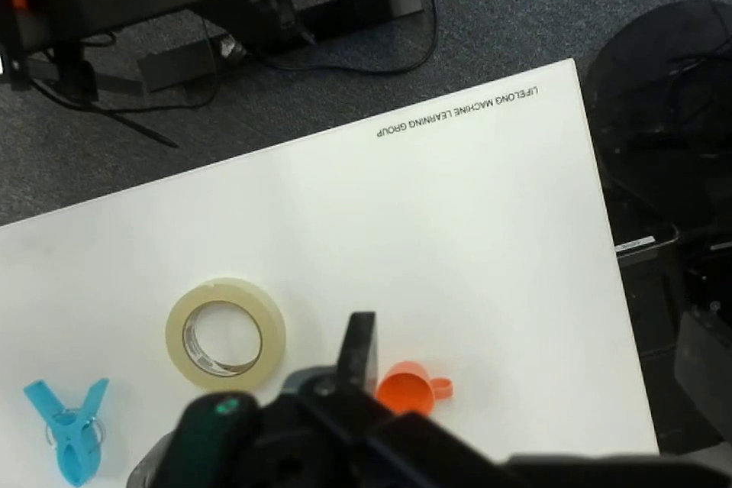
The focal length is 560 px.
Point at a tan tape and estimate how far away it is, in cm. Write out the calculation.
Position in the image: (222, 376)
Edge pixels: (166, 334), (285, 334)
Size in the image = 285 - 166 = 119 px
Real size ≈ 12.0 cm
Depth = focal length · real size / size in the image = 560 · 12.0 / 119 = 56.5 cm
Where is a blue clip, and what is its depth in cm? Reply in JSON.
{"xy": [69, 422], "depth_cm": 59.3}
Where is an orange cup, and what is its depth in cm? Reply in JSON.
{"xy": [409, 389], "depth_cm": 57.7}
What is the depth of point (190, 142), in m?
1.325
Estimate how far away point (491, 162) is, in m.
0.550
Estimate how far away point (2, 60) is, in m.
0.501
